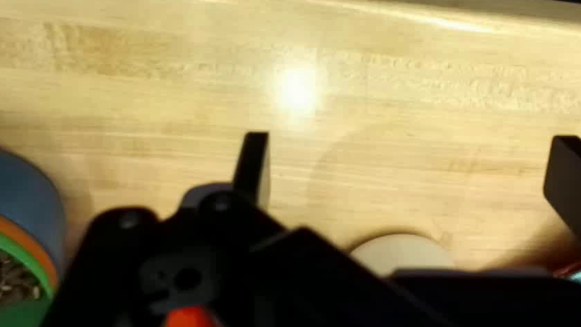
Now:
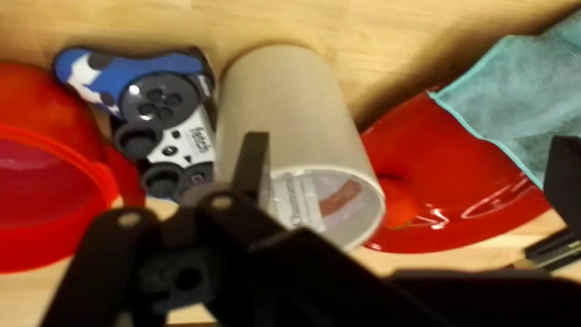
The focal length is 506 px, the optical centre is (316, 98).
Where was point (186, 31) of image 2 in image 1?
hidden
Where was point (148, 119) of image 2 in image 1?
hidden
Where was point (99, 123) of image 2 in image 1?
hidden
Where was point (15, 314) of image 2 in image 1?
out of view
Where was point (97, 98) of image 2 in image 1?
hidden
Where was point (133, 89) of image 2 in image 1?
hidden
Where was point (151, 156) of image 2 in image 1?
out of view
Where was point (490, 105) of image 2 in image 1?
out of view
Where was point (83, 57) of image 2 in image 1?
hidden
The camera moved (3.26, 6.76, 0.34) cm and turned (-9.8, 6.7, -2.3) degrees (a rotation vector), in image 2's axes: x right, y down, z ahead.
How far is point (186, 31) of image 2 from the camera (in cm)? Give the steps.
Match in image 1: hidden, so can't triangulate
Estimated depth ≈ 32.3 cm
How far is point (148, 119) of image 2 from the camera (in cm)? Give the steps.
Match in image 1: hidden, so can't triangulate
Estimated depth ≈ 31.1 cm
